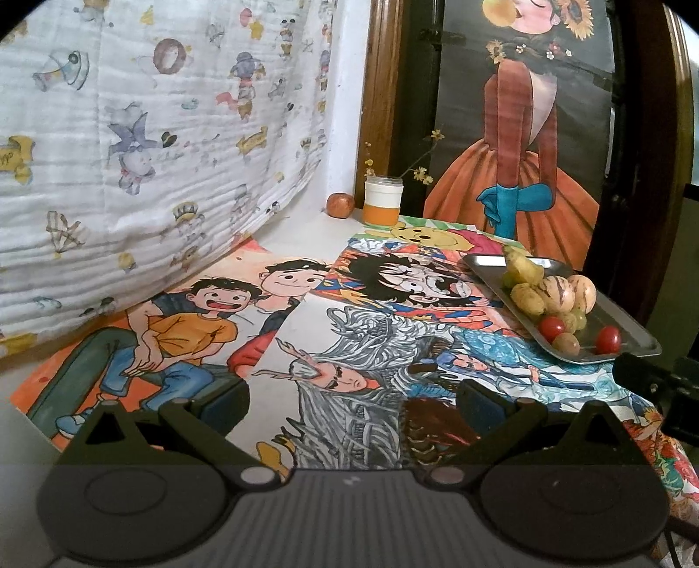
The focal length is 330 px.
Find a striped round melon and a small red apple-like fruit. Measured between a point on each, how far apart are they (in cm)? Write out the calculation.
Striped round melon: pixel (557, 292), depth ≈ 31.8 cm
Small red apple-like fruit: pixel (340, 204), depth ≈ 70.2 cm
Offset across the image ≈ 33.3 cm
Depth offset = 70.2 - 31.8 = 38.4 cm
Distance = √(offset across the image² + depth offset²) = √(33.3² + 38.4²) = 50.8 cm
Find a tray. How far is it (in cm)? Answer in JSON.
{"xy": [627, 324], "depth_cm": 31.4}
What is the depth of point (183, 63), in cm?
19.4
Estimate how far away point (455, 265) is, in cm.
49.5
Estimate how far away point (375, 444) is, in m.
0.165
